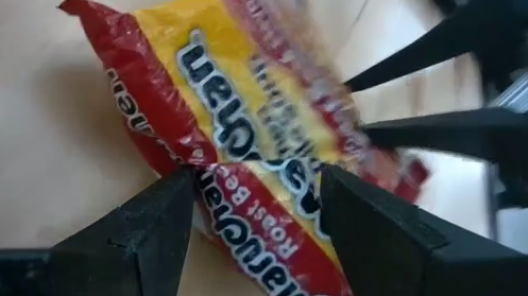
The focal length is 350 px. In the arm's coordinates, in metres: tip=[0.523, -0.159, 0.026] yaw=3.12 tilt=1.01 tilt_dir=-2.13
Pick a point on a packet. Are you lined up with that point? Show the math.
Packet: pixel (250, 211)
Where the gripper would land, going straight down: (259, 178)
Gap right in the image: about -0.003 m
Gap up in the image: about -0.011 m
Image right, in the arm's axes = (cos(yaw), sin(yaw)) = (cos(3.12), sin(3.12)) = (-1.000, 0.022)
Image up, in the arm's axes = (-sin(yaw), cos(yaw)) = (-0.022, -1.000)
Move = gap right * image right + gap up * image up = -0.003 * (-1.000, 0.022) + (-0.011) * (-0.022, -1.000) = (0.003, 0.011) m
New position = tip + move = (0.523, -0.159) + (0.003, 0.011) = (0.526, -0.148) m
Length of the move = sqrt(0.003^2 + 0.011^2) = 0.011 m
Lined up (within 0.02 m)? 0.011 < 0.02, so yes
